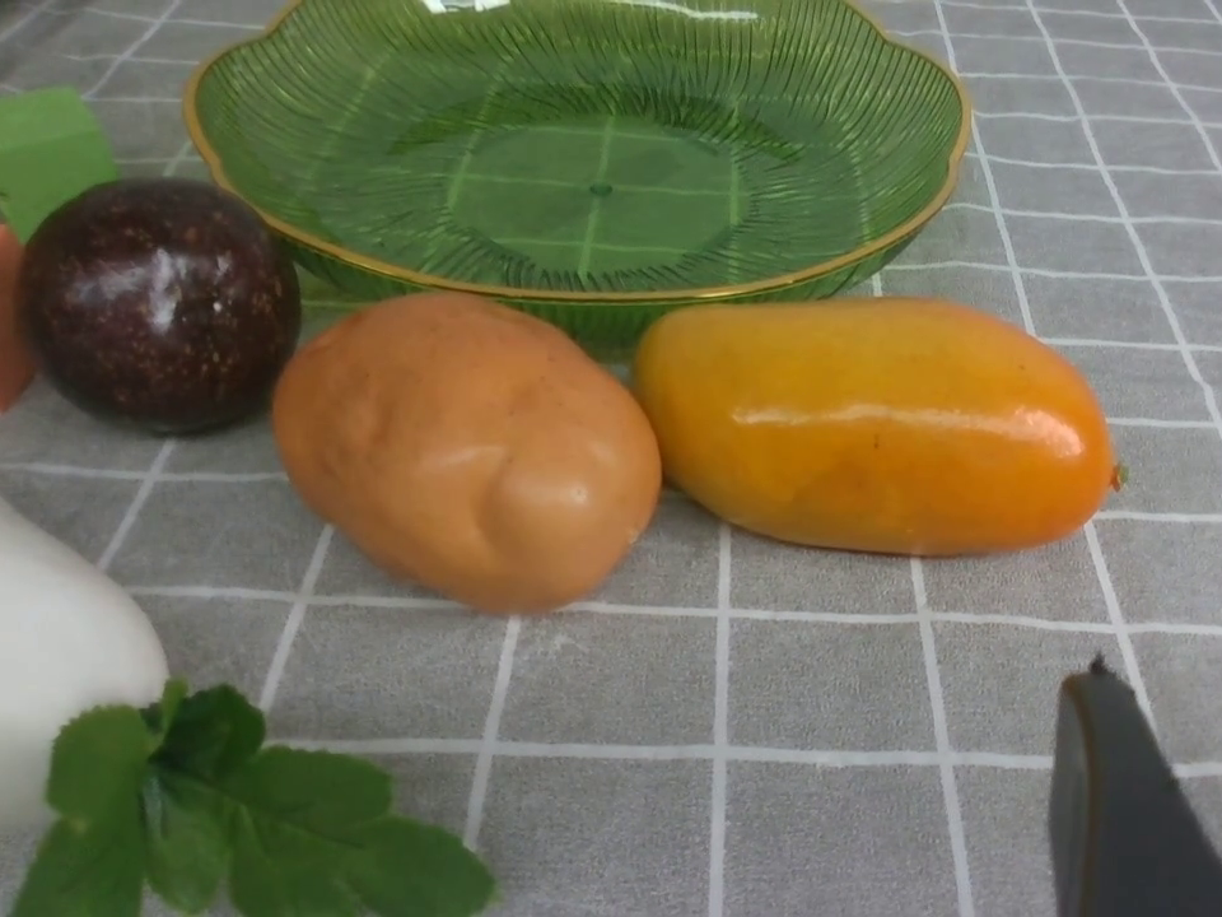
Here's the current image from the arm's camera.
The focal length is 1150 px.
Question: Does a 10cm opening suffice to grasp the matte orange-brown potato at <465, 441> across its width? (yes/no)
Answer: yes

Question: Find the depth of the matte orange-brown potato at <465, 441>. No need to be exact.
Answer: 23cm

